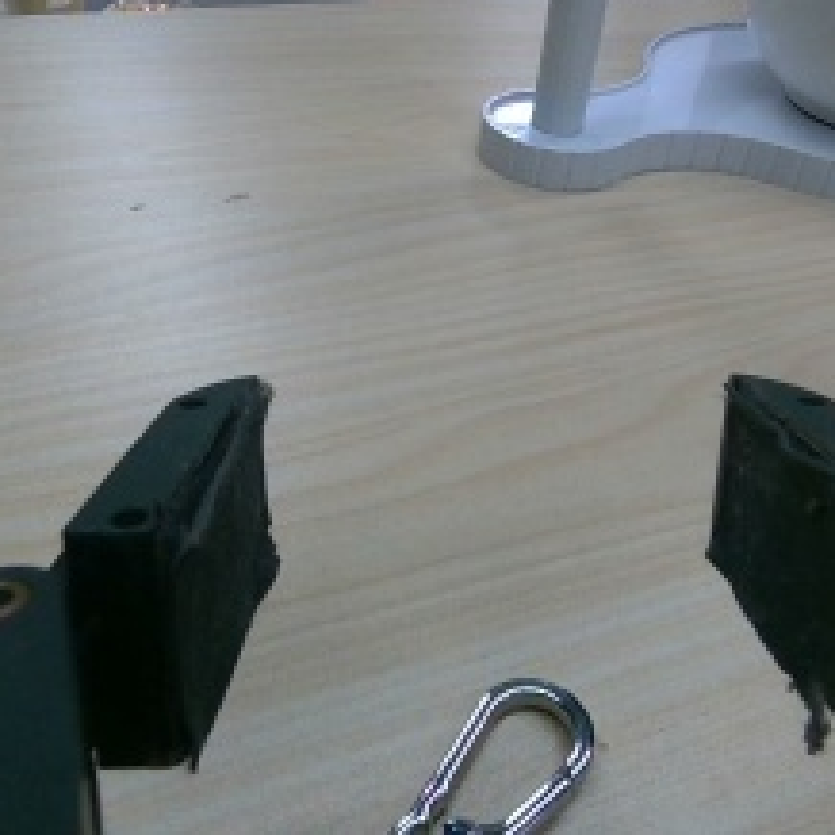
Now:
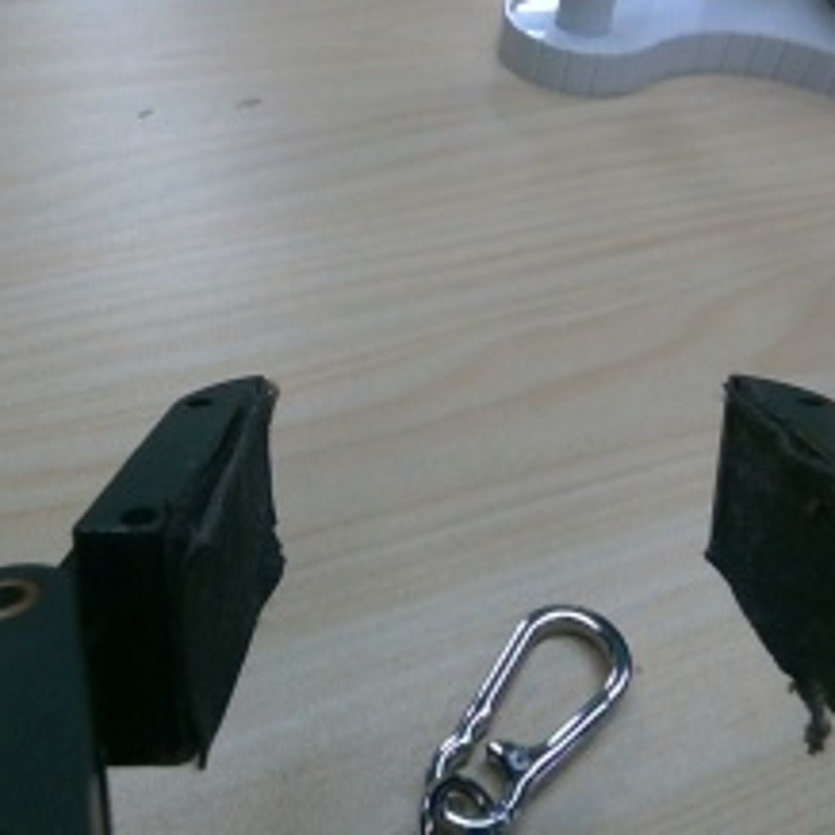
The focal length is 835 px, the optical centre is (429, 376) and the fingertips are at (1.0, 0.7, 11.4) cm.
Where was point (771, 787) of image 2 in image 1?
out of view
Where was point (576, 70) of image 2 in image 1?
[551, 167]
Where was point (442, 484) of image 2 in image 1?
[409, 558]
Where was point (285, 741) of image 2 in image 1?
[237, 817]
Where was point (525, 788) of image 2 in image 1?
out of view
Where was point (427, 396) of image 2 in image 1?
[397, 472]
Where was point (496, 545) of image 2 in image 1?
[460, 619]
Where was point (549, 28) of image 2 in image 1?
[525, 129]
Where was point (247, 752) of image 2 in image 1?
[202, 826]
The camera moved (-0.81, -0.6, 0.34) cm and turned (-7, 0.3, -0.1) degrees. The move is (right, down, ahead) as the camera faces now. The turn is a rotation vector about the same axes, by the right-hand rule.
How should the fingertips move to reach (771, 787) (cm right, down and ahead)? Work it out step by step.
Same point in image 1: out of view, so can't triangulate
Estimated depth ≈ 14.2 cm
Right of the camera = (x - centre x) · depth / focal length = (771 - 429) · 14.2 / 835 = 5.8 cm
Down from the camera = (y - centre y) · depth / focal length = (787 - 376) · 14.2 / 835 = 7.0 cm
From the fingertips = (right, down, depth) - fingertips = (5.8, 7.0, 14.2) - (1.0, 0.7, 11.4) = (4.8, 6.3, 2.8) cm
Between the fingers? no
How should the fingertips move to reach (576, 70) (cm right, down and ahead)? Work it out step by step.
Same point in image 1: (551, 167)
Lens distortion: small
With the camera's turn undone = (551, 167) rotated by (7, -0.3, 0.1) degrees = (552, 55)
Parallax in x = 552 - 576 = -24 px
Pixels from centre = 552 - 429 = 123 px
Depth = (focal length · move right - pixels from centre · move ahead) / parallax = (835 · (-0.81) - 123 · 0.34) / (-24) = (-676.35 - 41.82) / (-24) = -718.17 / (-24) = 29.9 cm
Right of the camera = (x - centre x) · depth / focal length = (576 - 429) · 29.9 / 835 = 5.3 cm
Down from the camera = (y - centre y) · depth / focal length = (70 - 376) · 29.9 / 835 = -11.0 cm
From the fingertips = (right, down, depth) - fingertips = (5.3, -11.0, 29.9) - (1.0, 0.7, 11.4) = (4.3, -11.7, 18.5) cm
Between the fingers? no
